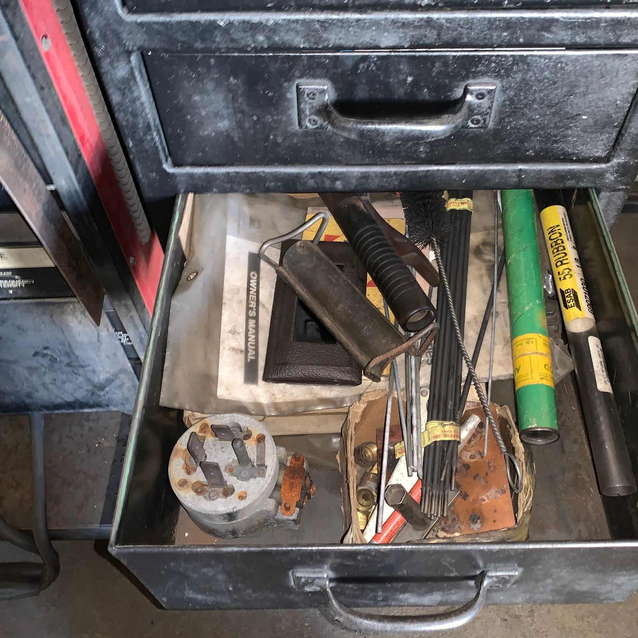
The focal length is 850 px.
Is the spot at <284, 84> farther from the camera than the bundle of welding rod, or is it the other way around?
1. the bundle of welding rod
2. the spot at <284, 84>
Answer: 1
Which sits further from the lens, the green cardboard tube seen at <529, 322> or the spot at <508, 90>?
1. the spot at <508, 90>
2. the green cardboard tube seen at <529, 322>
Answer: 2
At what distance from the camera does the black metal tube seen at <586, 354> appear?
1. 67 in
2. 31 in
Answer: 2
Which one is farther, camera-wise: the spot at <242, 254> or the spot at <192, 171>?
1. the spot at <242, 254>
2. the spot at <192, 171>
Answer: 1
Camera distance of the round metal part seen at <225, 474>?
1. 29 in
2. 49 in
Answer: 1
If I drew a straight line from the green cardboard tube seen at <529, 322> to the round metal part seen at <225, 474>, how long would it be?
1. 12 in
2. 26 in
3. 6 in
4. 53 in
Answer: 1
